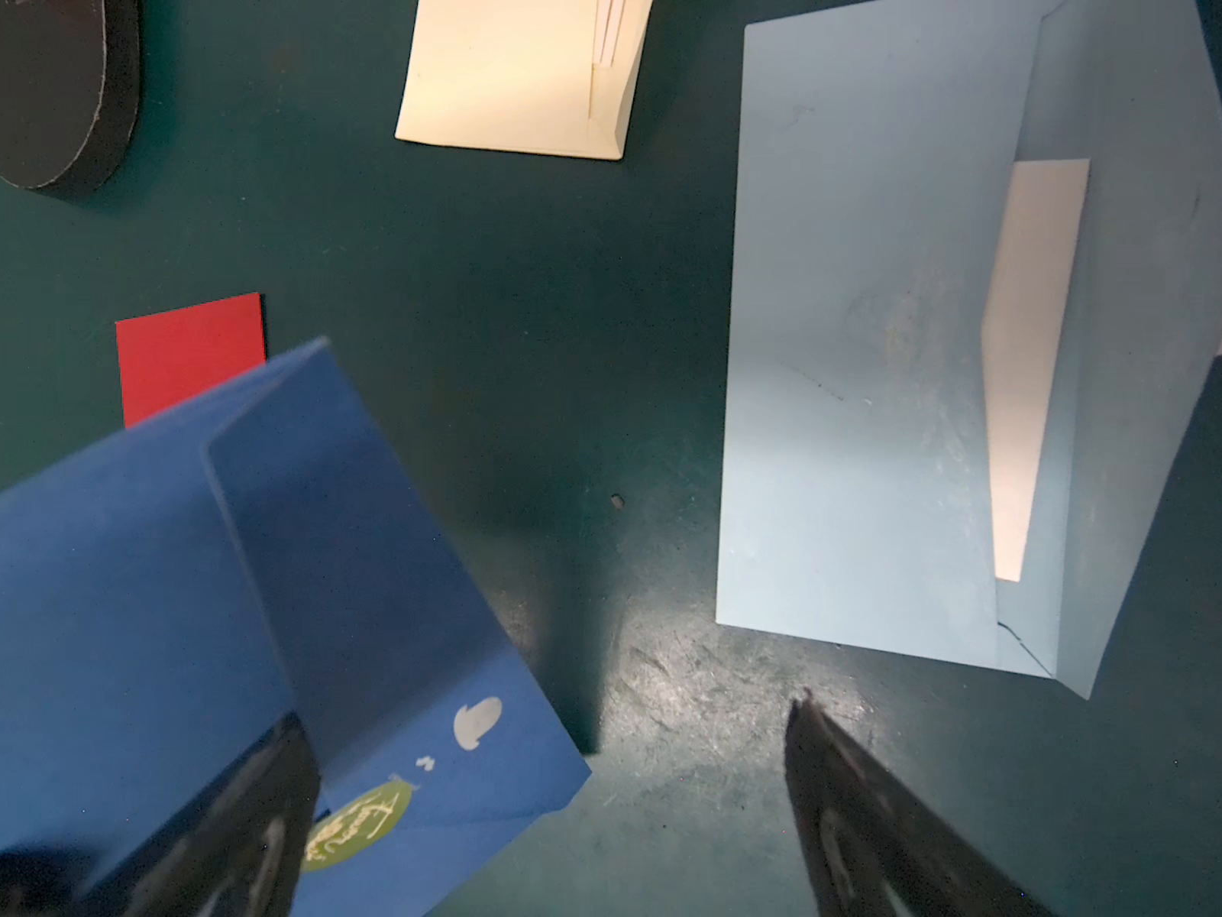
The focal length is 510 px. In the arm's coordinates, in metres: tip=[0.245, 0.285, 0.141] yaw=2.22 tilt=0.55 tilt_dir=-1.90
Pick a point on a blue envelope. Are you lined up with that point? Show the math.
Blue envelope: pixel (43, 670)
Where the gripper would land: (643, 575)
Offset right in the image ≈ -0.059 m
Offset up in the image ≈ 0.021 m (as if seen from straight overhead; perspective puts the point's pixel below the landing spot)
Image right, in the arm's axes = (cos(yaw), sin(yaw)) = (cos(2.22), sin(2.22)) = (-0.605, 0.797)
Image up, in the arm's axes = (-sin(yaw), cos(yaw)) = (-0.797, -0.605)
Move = offset right × image right + offset up × image up = -0.059 × (-0.605, 0.797) + 0.021 × (-0.797, -0.605) = (0.019, -0.060) m
New position = tip + move = (0.245, 0.285) + (0.019, -0.060) = (0.264, 0.225) m
Distance to move = √(0.019² + (-0.060)²) = 0.063 m
Lined up (within 0.02 m)? 0.063 ≥ 0.02, so no
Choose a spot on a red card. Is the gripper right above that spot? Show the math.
Red card: pixel (186, 348)
Where the gripper would land: (643, 575)
Offset right in the image ≈ -0.256 m
Offset up in the image ≈ 0.100 m
Image right, in the arm's axes = (cos(yaw), sin(yaw)) = (cos(2.22), sin(2.22)) = (-0.605, 0.797)
Image up, in the arm's axes = (-sin(yaw), cos(yaw)) = (-0.797, -0.605)
Move = offset right × image right + offset up × image up = -0.256 × (-0.605, 0.797) + 0.100 × (-0.797, -0.605) = (0.075, -0.265) m
New position = tip + move = (0.245, 0.285) + (0.075, -0.265) = (0.320, 0.020) m
Distance to move = √(0.075² + (-0.265)²) = 0.275 m
Lined up (within 0.02 m)? 0.275 ≥ 0.02, so no
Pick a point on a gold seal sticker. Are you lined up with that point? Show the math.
Gold seal sticker: pixel (359, 826)
Where the gripper would land: (643, 575)
Offset right in the image ≈ -0.051 m
Offset up in the image ≈ -0.036 m
Image right, in the arm's axes = (cos(yaw), sin(yaw)) = (cos(2.22), sin(2.22)) = (-0.605, 0.797)
Image up, in the arm's axes = (-sin(yaw), cos(yaw)) = (-0.797, -0.605)
Move = offset right × image right + offset up × image up = -0.051 × (-0.605, 0.797) + (-0.036) × (-0.797, -0.605) = (0.060, -0.019) m
New position = tip + move = (0.245, 0.285) + (0.060, -0.019) = (0.305, 0.266) m
Distance to move = √(0.060² + (-0.019)²) = 0.063 m
Lined up (within 0.02 m)? 0.063 ≥ 0.02, so no
